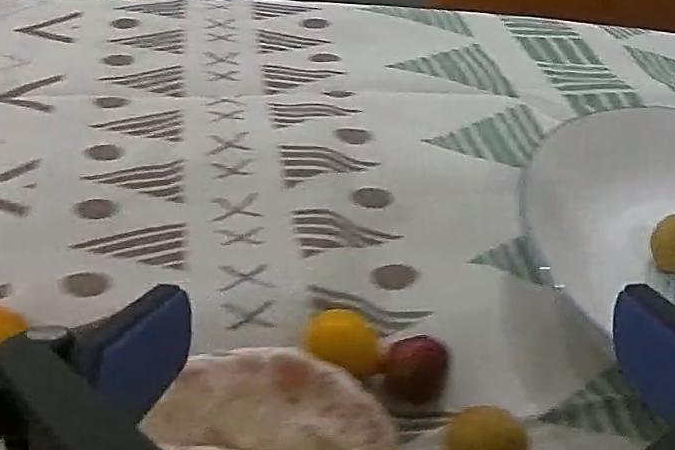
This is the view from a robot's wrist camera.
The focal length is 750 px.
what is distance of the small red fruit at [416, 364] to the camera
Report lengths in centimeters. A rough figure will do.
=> 24 centimeters
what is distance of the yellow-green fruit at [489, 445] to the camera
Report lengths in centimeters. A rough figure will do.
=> 22 centimeters
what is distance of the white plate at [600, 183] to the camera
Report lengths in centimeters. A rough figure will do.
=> 35 centimeters
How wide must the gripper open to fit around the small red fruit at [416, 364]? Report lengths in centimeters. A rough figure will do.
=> 2 centimeters
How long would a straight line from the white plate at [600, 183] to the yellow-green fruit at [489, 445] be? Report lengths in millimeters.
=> 163 millimeters
